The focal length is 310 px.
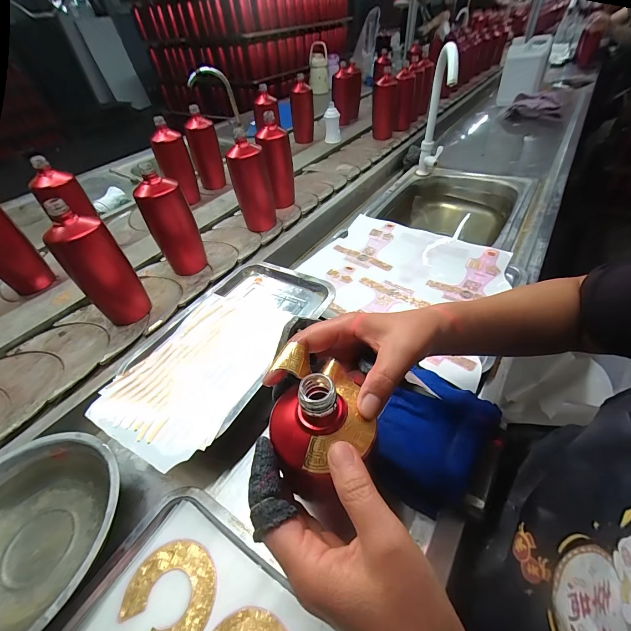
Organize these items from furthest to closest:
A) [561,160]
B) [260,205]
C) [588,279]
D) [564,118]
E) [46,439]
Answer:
[564,118], [561,160], [260,205], [46,439], [588,279]

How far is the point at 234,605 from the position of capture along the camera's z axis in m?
0.278

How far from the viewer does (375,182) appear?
3.076 feet

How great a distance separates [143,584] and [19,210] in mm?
1318

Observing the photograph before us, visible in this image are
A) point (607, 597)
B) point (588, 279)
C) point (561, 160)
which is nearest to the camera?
point (607, 597)

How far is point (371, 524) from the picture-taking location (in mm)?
165

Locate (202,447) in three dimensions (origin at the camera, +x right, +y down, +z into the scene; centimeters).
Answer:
(-12.3, 14.4, 33.7)

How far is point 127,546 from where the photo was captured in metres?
0.312

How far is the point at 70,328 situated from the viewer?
0.553 m

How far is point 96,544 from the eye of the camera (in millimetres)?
283

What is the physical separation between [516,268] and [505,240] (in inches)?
4.66

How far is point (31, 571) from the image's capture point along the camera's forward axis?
314 millimetres

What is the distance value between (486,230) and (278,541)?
92.2cm

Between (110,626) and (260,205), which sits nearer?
(110,626)

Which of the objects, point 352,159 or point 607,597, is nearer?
point 607,597

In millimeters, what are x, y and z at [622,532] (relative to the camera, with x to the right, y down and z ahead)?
(189, 134, 190)

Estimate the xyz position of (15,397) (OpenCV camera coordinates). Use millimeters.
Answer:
(-436, 120, 449)

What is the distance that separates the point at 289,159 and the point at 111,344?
603 millimetres

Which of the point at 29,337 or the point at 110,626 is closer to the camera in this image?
the point at 110,626

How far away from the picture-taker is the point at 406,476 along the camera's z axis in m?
0.315

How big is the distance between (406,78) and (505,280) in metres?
1.018

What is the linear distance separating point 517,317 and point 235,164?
0.599 metres

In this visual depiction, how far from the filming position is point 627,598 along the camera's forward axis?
0.173 meters
